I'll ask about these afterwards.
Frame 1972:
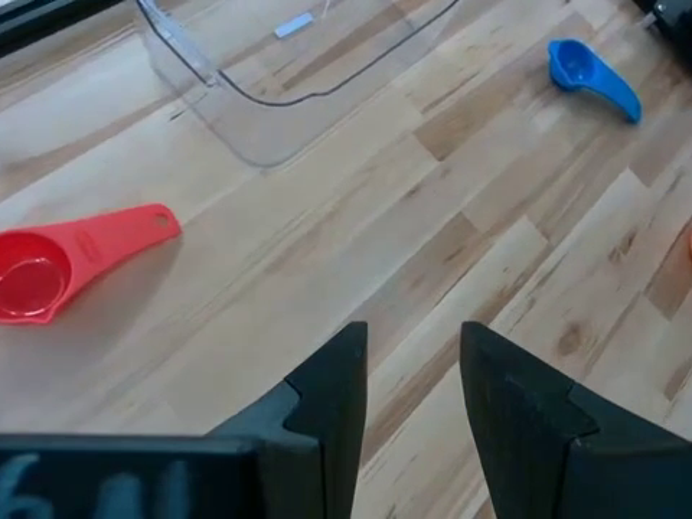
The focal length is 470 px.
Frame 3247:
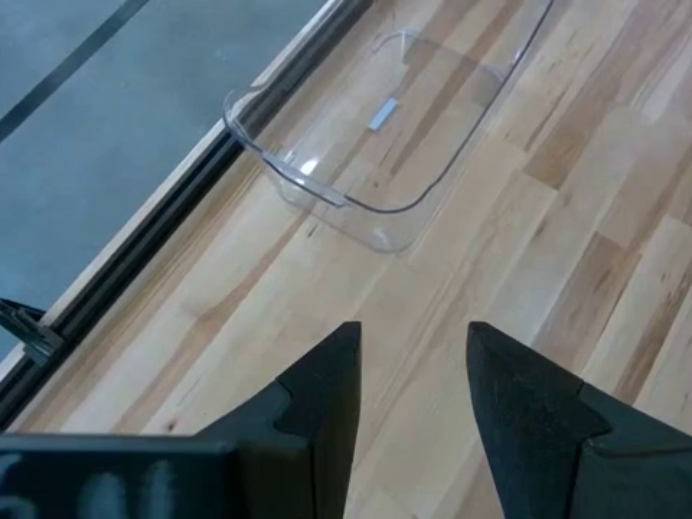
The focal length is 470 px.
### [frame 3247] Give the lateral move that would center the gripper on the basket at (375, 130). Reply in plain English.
For the basket at (375, 130): 0.014 m left.

